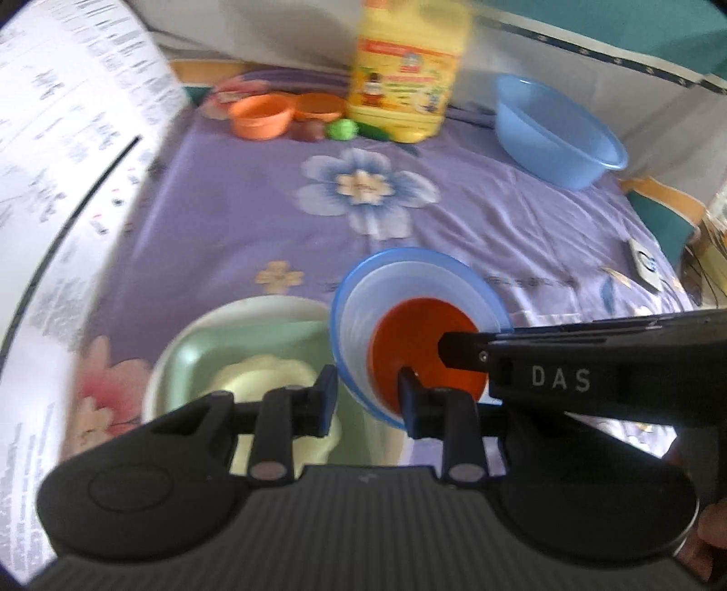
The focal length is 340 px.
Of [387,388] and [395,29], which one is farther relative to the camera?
[395,29]

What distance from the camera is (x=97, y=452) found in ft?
0.173

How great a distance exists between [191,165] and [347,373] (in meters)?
0.380

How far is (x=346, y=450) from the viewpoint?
0.208 metres

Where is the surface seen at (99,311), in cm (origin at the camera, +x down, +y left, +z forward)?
(1.9, 27.1, 26.5)

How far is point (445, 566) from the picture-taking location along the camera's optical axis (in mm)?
37

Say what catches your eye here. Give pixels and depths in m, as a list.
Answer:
- bowls (363, 313): 0.161 m
- plates (199, 345): 0.238 m

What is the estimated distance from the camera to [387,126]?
46.8 centimetres

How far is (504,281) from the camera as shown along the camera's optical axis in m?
0.333

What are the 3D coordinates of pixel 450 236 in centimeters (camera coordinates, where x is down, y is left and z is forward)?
(-6.2, -9.4, 36.4)

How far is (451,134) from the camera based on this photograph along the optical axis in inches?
20.30

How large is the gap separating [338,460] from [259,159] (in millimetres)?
367

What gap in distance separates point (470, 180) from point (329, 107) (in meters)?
0.248

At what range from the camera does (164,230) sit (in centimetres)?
31.5

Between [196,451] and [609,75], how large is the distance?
82.2 centimetres

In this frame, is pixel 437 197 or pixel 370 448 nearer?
pixel 370 448

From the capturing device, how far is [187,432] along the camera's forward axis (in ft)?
0.250

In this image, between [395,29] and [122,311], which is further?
[395,29]
